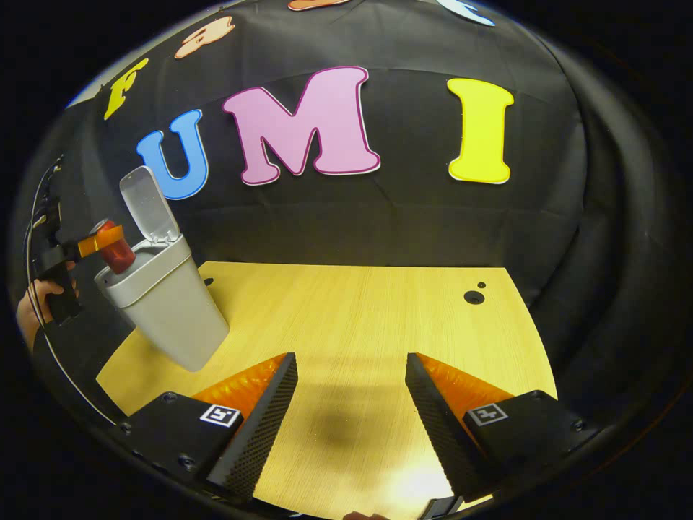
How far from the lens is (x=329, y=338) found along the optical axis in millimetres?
479

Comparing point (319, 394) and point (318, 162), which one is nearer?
point (319, 394)

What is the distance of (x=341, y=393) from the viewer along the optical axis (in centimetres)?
35.3

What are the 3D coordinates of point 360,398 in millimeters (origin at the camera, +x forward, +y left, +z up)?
(341, -27, -278)

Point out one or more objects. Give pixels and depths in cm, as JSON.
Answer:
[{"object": "garbage bin", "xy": [166, 303], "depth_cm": 33.2}]

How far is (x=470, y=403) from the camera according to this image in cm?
7.5

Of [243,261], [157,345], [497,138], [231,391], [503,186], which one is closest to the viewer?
[231,391]

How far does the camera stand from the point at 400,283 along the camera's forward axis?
0.619 m

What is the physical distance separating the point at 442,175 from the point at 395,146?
0.420 ft

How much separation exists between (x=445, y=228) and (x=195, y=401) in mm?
611

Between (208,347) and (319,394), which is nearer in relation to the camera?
(319,394)

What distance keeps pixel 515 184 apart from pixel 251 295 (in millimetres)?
802

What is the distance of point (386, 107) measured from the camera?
38.0 cm

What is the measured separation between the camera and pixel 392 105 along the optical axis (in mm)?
374

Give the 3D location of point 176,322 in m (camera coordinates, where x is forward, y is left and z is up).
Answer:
(0.356, 0.342, -0.140)

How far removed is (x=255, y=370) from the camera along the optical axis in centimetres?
11.3

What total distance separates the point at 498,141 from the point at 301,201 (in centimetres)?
52.1

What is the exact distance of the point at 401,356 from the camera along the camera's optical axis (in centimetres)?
41.6
